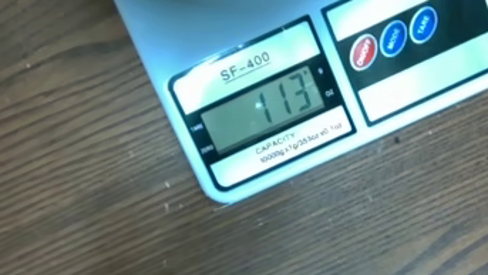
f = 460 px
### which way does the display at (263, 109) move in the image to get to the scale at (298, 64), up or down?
up

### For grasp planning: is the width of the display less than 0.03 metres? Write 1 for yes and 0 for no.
1

